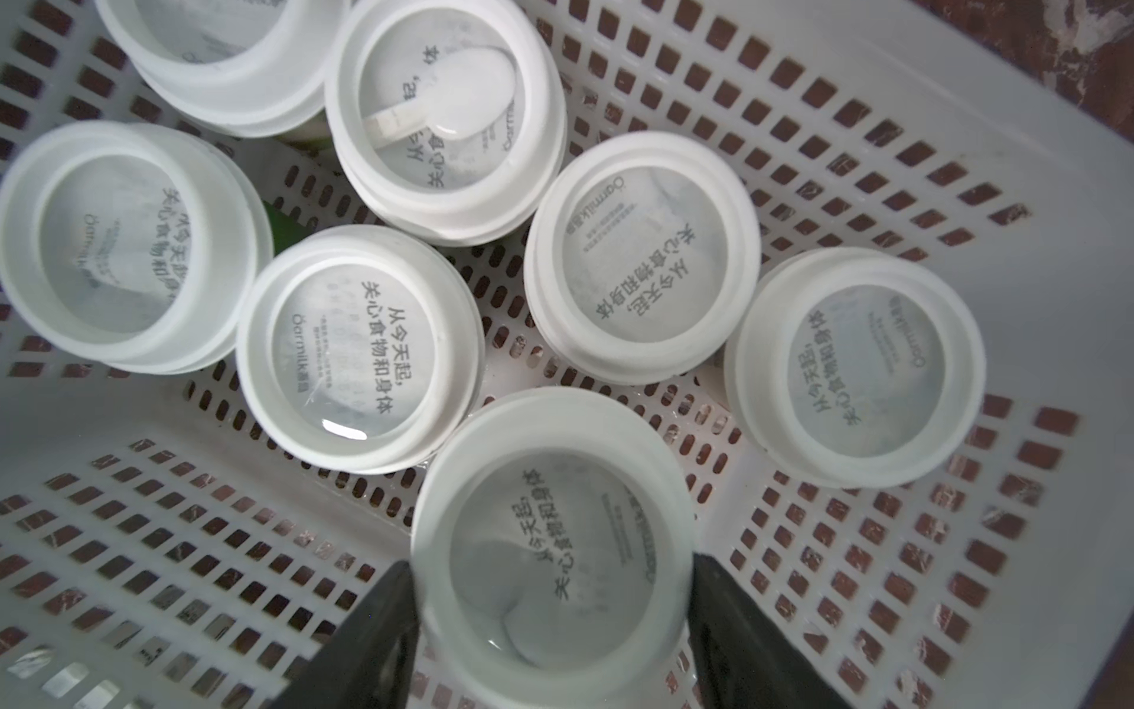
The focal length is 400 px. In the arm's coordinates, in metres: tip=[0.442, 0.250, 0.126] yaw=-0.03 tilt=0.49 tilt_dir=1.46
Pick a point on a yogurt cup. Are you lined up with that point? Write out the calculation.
Yogurt cup: pixel (856, 367)
Spot straight below the gripper: (559, 573)
Gap right in the image ≈ 0.091 m
Gap up in the image ≈ 0.047 m
Image right, in the arm's axes = (cos(yaw), sin(yaw)) = (cos(-0.03), sin(-0.03)) = (1.000, -0.030)
Image up, in the arm's axes = (-sin(yaw), cos(yaw)) = (0.030, 1.000)
Move = gap right * image right + gap up * image up = 0.091 * (1.000, -0.030) + 0.047 * (0.030, 1.000) = (0.092, 0.044) m
New position = tip + move = (0.442, 0.250) + (0.092, 0.044) = (0.534, 0.294) m
Length of the move = sqrt(0.092^2 + 0.044^2) = 0.102 m
Lined up (within 0.02 m)? 0.102 >= 0.02, so no
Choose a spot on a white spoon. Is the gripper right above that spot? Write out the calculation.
White spoon: pixel (466, 87)
Spot straight below the gripper: (559, 573)
Gap right in the image ≈ -0.028 m
Gap up in the image ≈ 0.123 m
Image right, in the arm's axes = (cos(yaw), sin(yaw)) = (cos(-0.03), sin(-0.03)) = (1.000, -0.030)
Image up, in the arm's axes = (-sin(yaw), cos(yaw)) = (0.030, 1.000)
Move = gap right * image right + gap up * image up = -0.028 * (1.000, -0.030) + 0.123 * (0.030, 1.000) = (-0.024, 0.124) m
New position = tip + move = (0.442, 0.250) + (-0.024, 0.124) = (0.418, 0.374) m
Length of the move = sqrt((-0.024)^2 + 0.124^2) = 0.126 m
Lined up (within 0.02 m)? 0.126 >= 0.02, so no
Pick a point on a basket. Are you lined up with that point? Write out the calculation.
Basket: pixel (191, 555)
Spot straight below the gripper: (559, 573)
Gap right in the image ≈ -0.140 m
Gap up in the image ≈ -0.023 m (as if seen from straight overhead; perspective puts the point's pixel above the landing spot)
Image right, in the arm's axes = (cos(yaw), sin(yaw)) = (cos(-0.03), sin(-0.03)) = (1.000, -0.030)
Image up, in the arm's axes = (-sin(yaw), cos(yaw)) = (0.030, 1.000)
Move = gap right * image right + gap up * image up = -0.140 * (1.000, -0.030) + (-0.023) * (0.030, 1.000) = (-0.141, -0.019) m
New position = tip + move = (0.442, 0.250) + (-0.141, -0.019) = (0.301, 0.231) m
Length of the move = sqrt((-0.141)^2 + (-0.019)^2) = 0.142 m
Lined up (within 0.02 m)? 0.142 >= 0.02, so no
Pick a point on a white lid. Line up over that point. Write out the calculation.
White lid: pixel (644, 237)
Spot straight below the gripper: (559, 573)
Gap right in the image ≈ 0.027 m
Gap up in the image ≈ 0.083 m
Image right, in the arm's axes = (cos(yaw), sin(yaw)) = (cos(-0.03), sin(-0.03)) = (1.000, -0.030)
Image up, in the arm's axes = (-sin(yaw), cos(yaw)) = (0.030, 1.000)
Move = gap right * image right + gap up * image up = 0.027 * (1.000, -0.030) + 0.083 * (0.030, 1.000) = (0.029, 0.082) m
New position = tip + move = (0.442, 0.250) + (0.029, 0.082) = (0.471, 0.332) m
Length of the move = sqrt(0.029^2 + 0.082^2) = 0.087 m
Lined up to begin with (within 0.02 m)? 0.087 >= 0.02, so no
